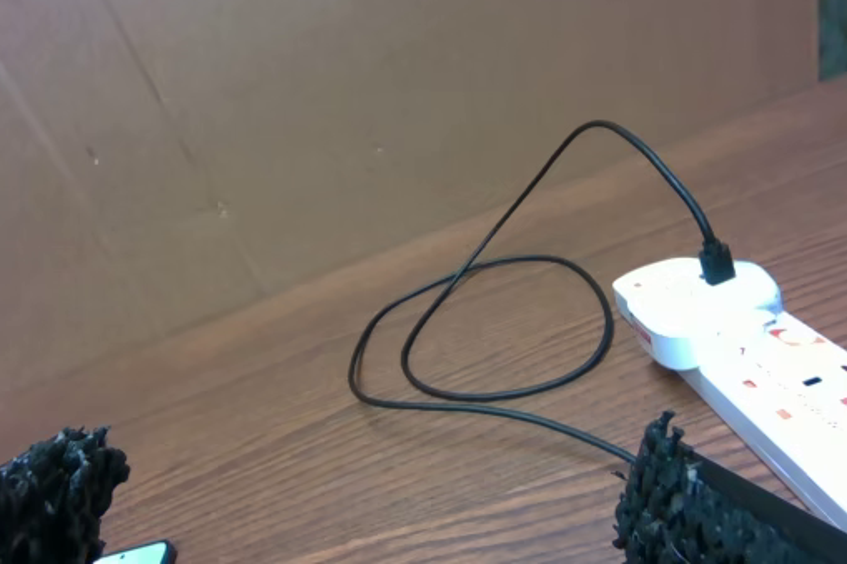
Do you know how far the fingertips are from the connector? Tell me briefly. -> 0.258 meters, roughly.
